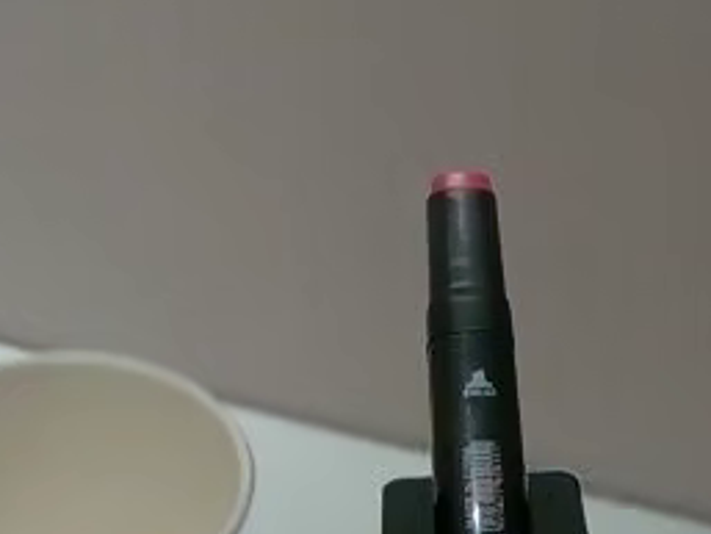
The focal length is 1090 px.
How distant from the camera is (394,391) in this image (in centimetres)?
40.7

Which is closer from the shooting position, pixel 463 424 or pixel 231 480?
pixel 463 424

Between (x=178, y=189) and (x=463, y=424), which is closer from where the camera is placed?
(x=463, y=424)

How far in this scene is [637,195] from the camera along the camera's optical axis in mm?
336

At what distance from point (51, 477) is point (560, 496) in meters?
0.15

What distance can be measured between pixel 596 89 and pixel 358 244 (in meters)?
0.10

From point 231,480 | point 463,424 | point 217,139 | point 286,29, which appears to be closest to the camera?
point 463,424

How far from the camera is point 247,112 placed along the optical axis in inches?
14.76

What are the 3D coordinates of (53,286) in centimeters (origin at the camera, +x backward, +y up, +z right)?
(-44.4, -0.7, -11.8)

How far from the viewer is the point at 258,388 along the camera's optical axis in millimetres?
431

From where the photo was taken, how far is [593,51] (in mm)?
320

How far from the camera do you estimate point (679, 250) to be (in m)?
0.34

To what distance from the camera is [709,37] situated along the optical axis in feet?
1.00

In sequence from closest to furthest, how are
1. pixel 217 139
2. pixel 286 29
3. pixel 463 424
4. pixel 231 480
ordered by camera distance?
pixel 463 424, pixel 231 480, pixel 286 29, pixel 217 139

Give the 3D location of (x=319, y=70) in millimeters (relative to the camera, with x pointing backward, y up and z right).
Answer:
(-357, 65, -11)

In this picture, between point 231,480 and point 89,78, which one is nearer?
point 231,480

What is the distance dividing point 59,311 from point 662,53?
0.26 metres

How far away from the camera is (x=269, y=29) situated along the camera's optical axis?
14.06 inches

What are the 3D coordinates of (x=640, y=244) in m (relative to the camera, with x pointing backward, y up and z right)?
(-0.343, 0.007, 0.091)

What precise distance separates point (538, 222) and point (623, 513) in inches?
4.59

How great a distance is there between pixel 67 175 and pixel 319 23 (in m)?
0.12

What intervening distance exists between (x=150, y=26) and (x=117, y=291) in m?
0.11

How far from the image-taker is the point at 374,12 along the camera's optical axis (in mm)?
341
